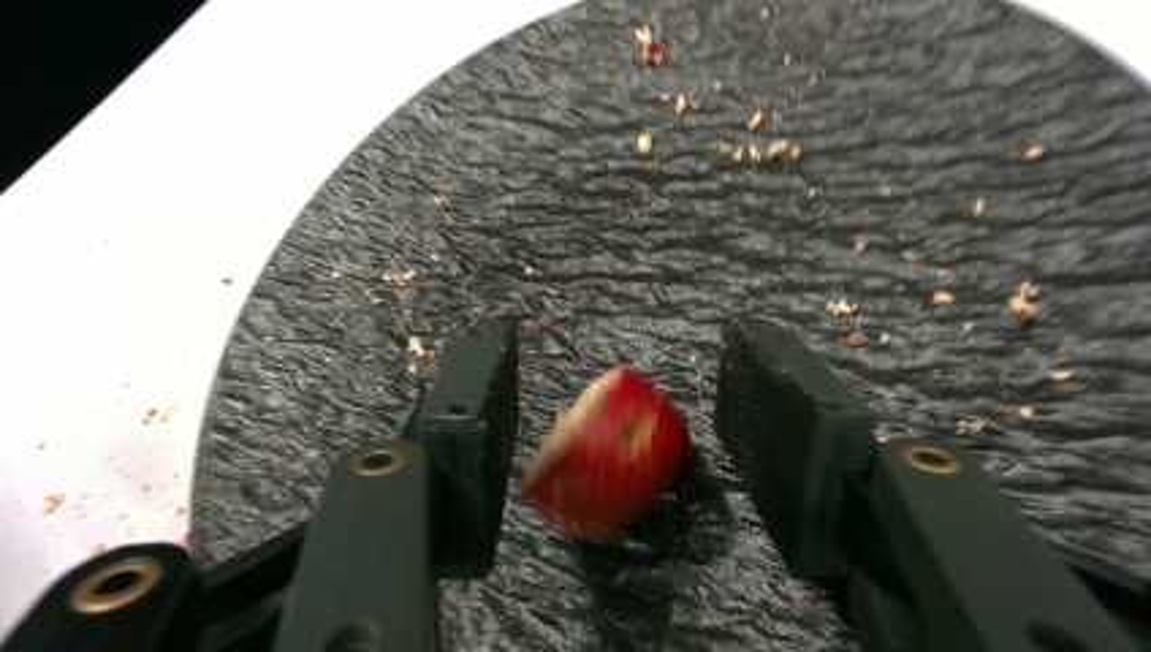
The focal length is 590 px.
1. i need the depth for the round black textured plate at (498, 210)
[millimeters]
163
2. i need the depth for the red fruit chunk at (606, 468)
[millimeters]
85
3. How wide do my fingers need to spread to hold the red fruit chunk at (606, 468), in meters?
0.018
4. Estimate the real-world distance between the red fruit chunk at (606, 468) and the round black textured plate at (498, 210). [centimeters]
9.8
